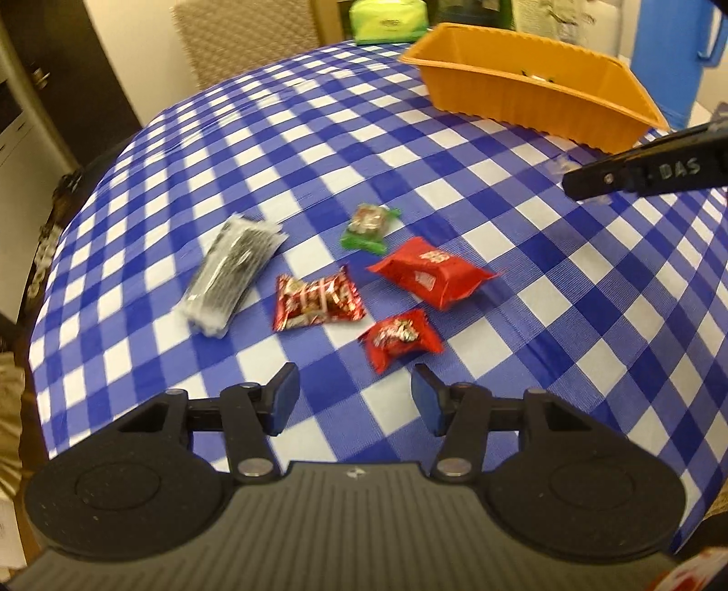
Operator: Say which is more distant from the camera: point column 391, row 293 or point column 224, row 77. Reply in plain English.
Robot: That's point column 224, row 77.
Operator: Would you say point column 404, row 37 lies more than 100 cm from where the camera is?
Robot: No.
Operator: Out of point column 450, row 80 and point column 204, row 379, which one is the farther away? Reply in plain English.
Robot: My answer is point column 450, row 80.
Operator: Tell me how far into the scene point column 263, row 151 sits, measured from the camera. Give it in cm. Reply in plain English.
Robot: Depth: 31.7 cm.
